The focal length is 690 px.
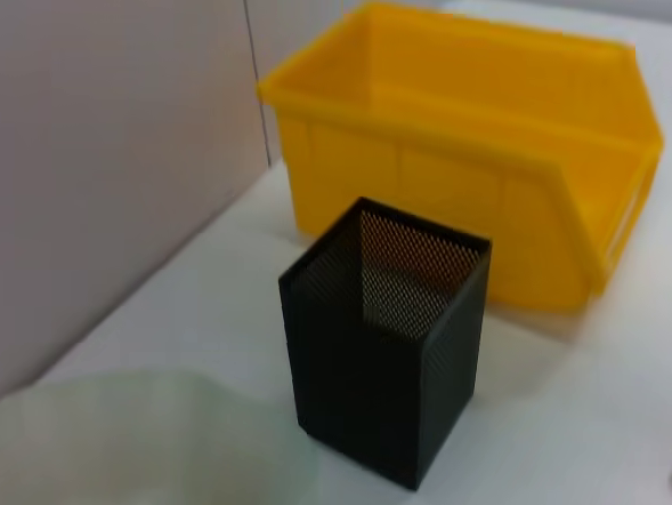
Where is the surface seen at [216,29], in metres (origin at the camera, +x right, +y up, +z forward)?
(-0.079, 0.148, 0.463)

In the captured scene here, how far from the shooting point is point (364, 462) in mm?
355

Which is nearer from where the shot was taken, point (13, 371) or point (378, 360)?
point (378, 360)

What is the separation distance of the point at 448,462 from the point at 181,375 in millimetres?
141

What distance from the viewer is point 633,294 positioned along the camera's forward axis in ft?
1.429

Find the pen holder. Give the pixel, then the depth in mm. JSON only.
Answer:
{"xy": [383, 353], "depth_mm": 288}

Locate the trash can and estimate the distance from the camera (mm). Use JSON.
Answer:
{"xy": [468, 147], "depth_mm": 364}

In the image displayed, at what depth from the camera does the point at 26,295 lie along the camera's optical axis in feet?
1.281

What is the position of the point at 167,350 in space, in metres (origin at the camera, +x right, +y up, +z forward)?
(-0.102, -0.059, 0.423)

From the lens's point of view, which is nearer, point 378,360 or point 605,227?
point 378,360

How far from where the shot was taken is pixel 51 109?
370 millimetres

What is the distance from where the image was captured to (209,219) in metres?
0.514

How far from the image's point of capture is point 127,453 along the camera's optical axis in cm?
34.2

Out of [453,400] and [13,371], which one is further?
[13,371]

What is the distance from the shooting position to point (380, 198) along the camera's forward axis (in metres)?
0.423

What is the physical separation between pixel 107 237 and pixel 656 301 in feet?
1.114

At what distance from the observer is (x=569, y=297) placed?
15.56 inches

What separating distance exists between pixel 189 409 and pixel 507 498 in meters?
0.159

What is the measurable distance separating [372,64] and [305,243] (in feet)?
0.466
